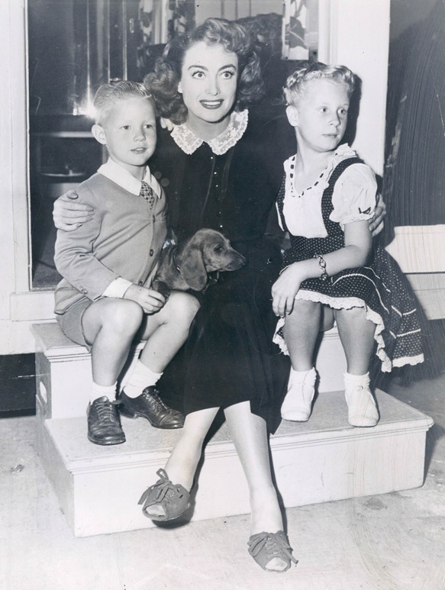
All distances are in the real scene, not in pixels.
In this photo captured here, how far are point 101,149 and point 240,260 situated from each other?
471mm

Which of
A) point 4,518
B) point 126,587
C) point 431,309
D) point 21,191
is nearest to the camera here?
point 126,587

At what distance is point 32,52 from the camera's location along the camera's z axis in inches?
63.4

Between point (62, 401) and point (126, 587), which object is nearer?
point (126, 587)

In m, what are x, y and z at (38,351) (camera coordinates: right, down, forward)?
(-0.50, 0.15, 1.70)

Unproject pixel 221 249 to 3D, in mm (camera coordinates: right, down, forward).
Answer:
(-2, -109, 1501)

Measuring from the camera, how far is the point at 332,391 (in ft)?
5.76

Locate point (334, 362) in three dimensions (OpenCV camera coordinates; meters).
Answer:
(0.31, 0.19, 1.74)

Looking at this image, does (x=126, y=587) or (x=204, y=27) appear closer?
(x=126, y=587)

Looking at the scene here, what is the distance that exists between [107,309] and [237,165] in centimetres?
49

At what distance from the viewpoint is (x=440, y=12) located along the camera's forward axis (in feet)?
5.26

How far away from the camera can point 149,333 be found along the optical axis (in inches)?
59.4

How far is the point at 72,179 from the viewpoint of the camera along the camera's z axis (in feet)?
5.60

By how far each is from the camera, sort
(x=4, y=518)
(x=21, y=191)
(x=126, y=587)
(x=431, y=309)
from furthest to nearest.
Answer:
(x=431, y=309) → (x=21, y=191) → (x=4, y=518) → (x=126, y=587)

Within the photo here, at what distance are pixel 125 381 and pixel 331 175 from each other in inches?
28.1

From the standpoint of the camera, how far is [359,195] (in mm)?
1479

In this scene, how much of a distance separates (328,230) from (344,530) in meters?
0.69

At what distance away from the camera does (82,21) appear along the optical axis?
66.6 inches

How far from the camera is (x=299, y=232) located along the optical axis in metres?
1.58

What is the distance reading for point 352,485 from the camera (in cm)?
154

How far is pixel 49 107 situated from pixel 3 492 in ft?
3.25

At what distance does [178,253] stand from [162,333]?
0.63 feet
